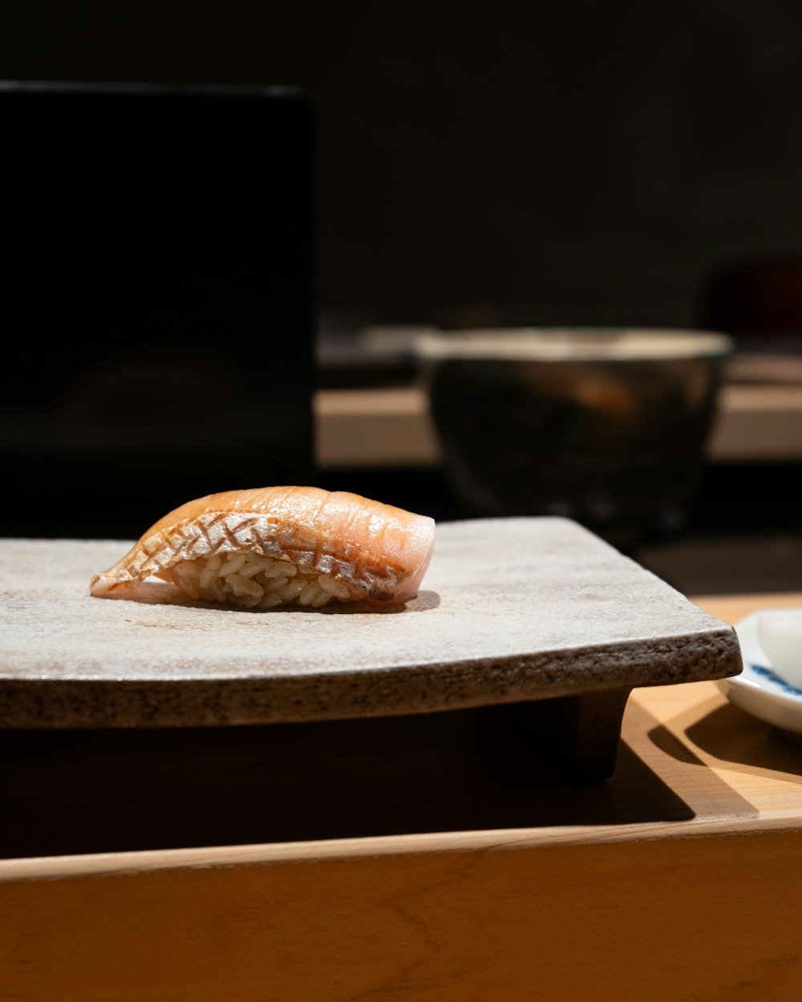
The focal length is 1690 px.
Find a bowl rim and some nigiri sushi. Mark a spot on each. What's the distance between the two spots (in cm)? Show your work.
Bowl rim: pixel (573, 345), depth ≈ 72.2 cm
Nigiri sushi: pixel (281, 550), depth ≈ 43.0 cm
Gap in the image plane ≈ 13.1 cm
Depth gap = 72.2 - 43.0 = 29.2 cm
Straight-line distance = √(gap in the image plane² + depth gap²) = √(13.1² + 29.2²) = 32.0 cm
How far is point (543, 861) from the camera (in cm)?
40.1
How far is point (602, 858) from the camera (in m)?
0.402
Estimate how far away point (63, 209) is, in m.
0.566
